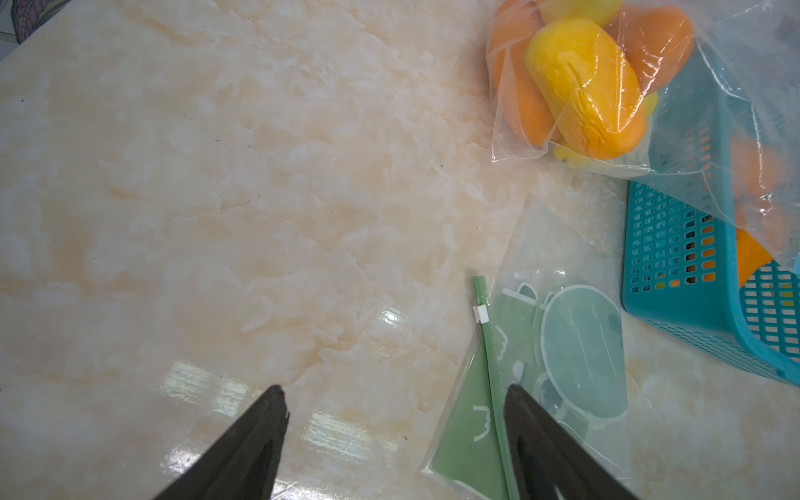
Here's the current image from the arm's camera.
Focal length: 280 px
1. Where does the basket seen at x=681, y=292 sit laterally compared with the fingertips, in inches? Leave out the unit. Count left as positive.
-10.1
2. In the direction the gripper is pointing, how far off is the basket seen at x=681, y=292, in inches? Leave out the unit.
5.7
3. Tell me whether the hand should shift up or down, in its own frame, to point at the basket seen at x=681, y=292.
down
